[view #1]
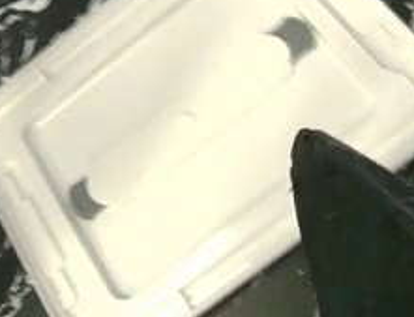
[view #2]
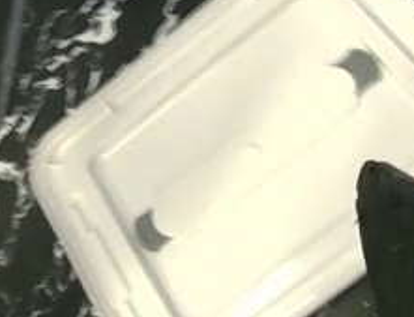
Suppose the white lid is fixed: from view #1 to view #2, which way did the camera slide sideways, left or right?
left
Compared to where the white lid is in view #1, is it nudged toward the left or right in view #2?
right
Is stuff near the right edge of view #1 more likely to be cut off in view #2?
yes
